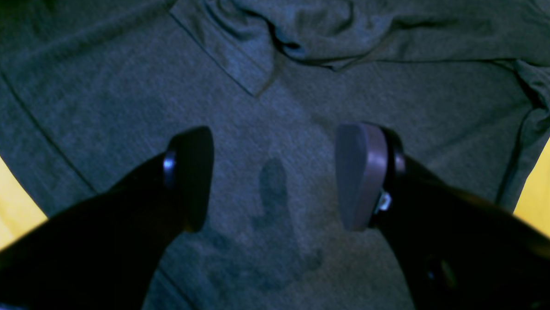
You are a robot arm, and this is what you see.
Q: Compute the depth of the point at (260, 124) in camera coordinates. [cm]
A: Maybe 22.0 centimeters.
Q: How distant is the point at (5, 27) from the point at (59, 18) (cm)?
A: I get 3.9 centimeters.
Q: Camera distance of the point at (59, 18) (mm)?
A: It's about 207 millimeters away.
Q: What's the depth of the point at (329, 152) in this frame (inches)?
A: Approximately 8.8 inches.
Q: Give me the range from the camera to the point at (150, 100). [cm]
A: About 20.9 centimeters.
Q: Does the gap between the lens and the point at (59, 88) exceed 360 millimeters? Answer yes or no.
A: no
